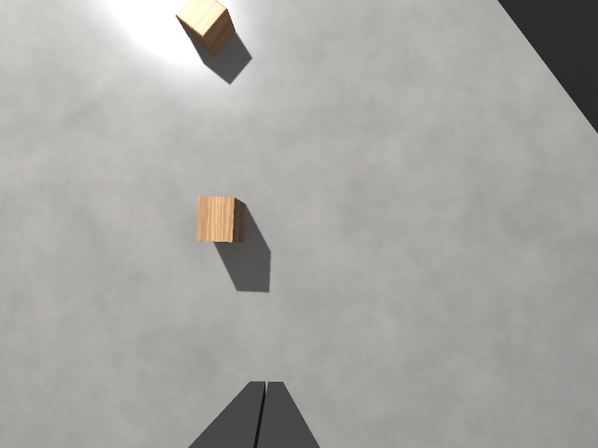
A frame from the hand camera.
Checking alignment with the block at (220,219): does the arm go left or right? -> left
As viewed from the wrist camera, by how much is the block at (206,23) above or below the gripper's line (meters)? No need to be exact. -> up: 0.17 m
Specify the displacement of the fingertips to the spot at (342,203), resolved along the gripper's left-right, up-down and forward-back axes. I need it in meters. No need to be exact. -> right: 0.05 m / up: 0.00 m / forward: 0.26 m
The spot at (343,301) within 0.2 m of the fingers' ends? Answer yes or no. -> no
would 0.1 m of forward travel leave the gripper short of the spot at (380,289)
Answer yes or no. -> yes
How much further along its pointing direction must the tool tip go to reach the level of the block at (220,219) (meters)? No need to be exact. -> 0.21 m
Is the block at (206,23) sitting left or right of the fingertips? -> left
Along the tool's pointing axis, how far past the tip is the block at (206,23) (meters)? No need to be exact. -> 0.28 m
